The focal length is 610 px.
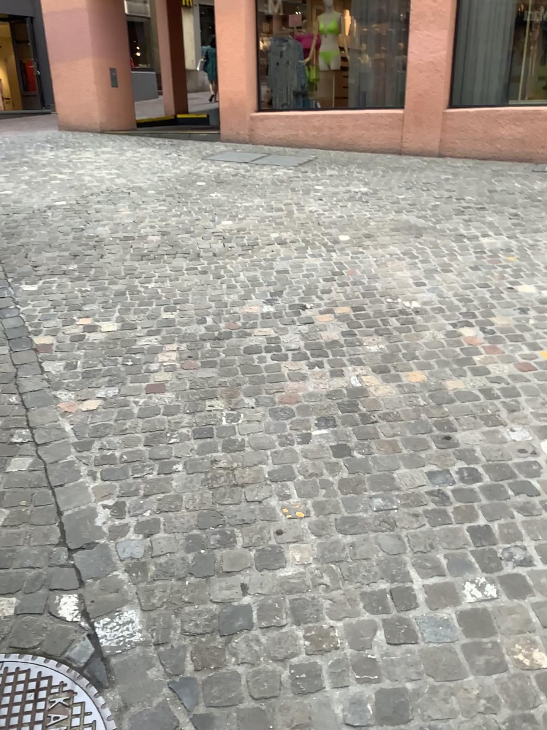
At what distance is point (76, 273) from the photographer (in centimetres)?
435

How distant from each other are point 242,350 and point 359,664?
1.88 m

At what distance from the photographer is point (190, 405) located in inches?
109

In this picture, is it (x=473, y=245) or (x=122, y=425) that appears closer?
(x=122, y=425)

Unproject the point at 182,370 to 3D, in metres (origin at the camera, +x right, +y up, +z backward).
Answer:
(-0.45, -0.07, -3.06)

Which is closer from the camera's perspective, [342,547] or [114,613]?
[114,613]

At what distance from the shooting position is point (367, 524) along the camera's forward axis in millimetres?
2055

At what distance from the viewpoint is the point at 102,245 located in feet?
16.1

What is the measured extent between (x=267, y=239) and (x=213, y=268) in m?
0.74

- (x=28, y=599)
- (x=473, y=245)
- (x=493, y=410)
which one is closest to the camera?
(x=28, y=599)

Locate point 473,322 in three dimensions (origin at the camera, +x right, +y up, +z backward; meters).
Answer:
(1.14, 0.20, -3.44)

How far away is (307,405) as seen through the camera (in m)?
2.73

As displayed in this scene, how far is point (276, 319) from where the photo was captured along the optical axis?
357 cm

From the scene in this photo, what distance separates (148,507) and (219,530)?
291mm

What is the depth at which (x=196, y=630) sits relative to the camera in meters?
1.72

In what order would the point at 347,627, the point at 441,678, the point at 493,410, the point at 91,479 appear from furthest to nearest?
the point at 493,410
the point at 91,479
the point at 347,627
the point at 441,678

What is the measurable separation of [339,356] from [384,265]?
144cm

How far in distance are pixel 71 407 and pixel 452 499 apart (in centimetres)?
170

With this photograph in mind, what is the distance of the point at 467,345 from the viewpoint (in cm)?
319

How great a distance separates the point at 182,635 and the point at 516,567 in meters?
1.02

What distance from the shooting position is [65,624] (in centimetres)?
174

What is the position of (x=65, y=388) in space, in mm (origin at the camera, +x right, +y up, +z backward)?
(-1002, -149, -2934)

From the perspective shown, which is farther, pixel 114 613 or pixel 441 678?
pixel 114 613
